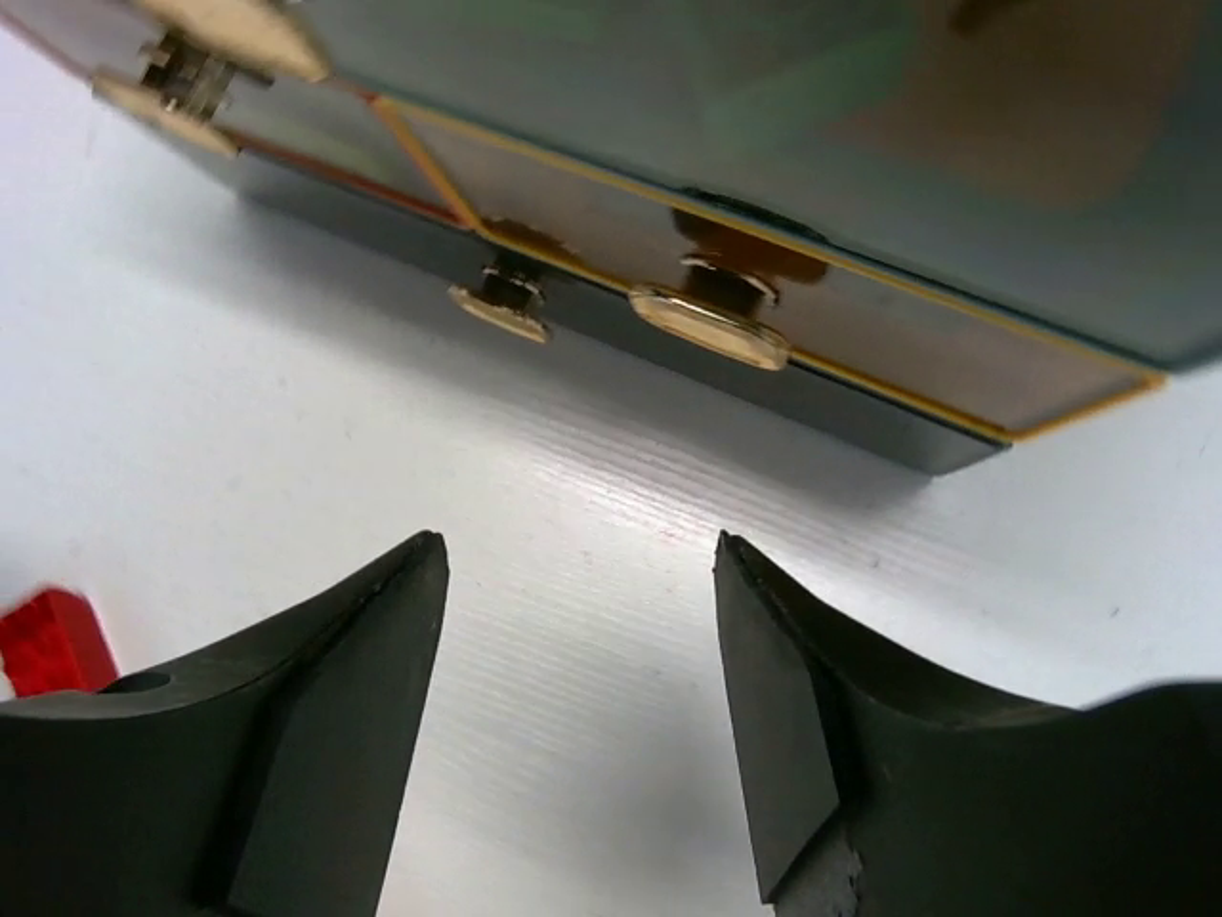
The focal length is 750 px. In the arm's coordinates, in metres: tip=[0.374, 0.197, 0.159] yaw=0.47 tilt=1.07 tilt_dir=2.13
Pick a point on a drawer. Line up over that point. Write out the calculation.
Drawer: at (881, 329)
Spot straight below the gripper: (656, 578)
Offset right in the image ≈ 0.062 m
Offset up in the image ≈ 0.048 m
Image right, in the arm's axes = (cos(yaw), sin(yaw)) = (cos(0.47), sin(0.47)) = (0.892, 0.453)
Image up, in the arm's axes = (-sin(yaw), cos(yaw)) = (-0.453, 0.892)
Move = offset right × image right + offset up × image up = 0.062 × (0.892, 0.453) + 0.048 × (-0.453, 0.892) = (0.034, 0.071) m
Goal = tip + move = (0.374, 0.197) + (0.034, 0.071) = (0.408, 0.268) m
Length of the move = √(0.034² + 0.071²) = 0.079 m
Lined up before the move (within 0.02 m)? 0.079 ≥ 0.02, so no
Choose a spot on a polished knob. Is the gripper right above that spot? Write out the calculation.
Polished knob: at (718, 304)
Spot straight below the gripper: (656, 578)
Offset right in the image ≈ 0.029 m
Offset up in the image ≈ 0.056 m
Image right, in the arm's axes = (cos(yaw), sin(yaw)) = (cos(0.47), sin(0.47)) = (0.892, 0.453)
Image up, in the arm's axes = (-sin(yaw), cos(yaw)) = (-0.453, 0.892)
Move = offset right × image right + offset up × image up = 0.029 × (0.892, 0.453) + 0.056 × (-0.453, 0.892) = (0.001, 0.063) m
Goal = tip + move = (0.374, 0.197) + (0.001, 0.063) = (0.375, 0.260) m
Length of the move = √(0.001² + 0.063²) = 0.063 m
Lined up (within 0.02 m)? 0.063 ≥ 0.02, so no
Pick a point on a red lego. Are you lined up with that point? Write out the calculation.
Red lego: at (52, 644)
Spot straight below the gripper: (656, 578)
Offset right in the image ≈ -0.250 m
Offset up in the image ≈ -0.029 m
Image right, in the arm's axes = (cos(yaw), sin(yaw)) = (cos(0.47), sin(0.47)) = (0.892, 0.453)
Image up, in the arm's axes = (-sin(yaw), cos(yaw)) = (-0.453, 0.892)
Move = offset right × image right + offset up × image up = -0.250 × (0.892, 0.453) + (-0.029) × (-0.453, 0.892) = (-0.210, -0.139) m
Goal = tip + move = (0.374, 0.197) + (-0.210, -0.139) = (0.164, 0.058) m
Length of the move = √((-0.210)² + (-0.139)²) = 0.252 m
Lined up (within 0.02 m)? 0.252 ≥ 0.02, so no
